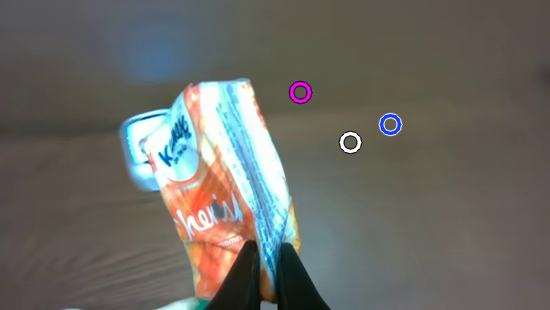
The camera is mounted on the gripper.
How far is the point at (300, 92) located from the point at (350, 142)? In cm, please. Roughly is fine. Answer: 14 cm
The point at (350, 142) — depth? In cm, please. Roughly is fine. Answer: 55 cm
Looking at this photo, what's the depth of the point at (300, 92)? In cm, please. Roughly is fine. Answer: 53 cm
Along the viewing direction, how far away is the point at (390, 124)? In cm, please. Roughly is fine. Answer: 57 cm
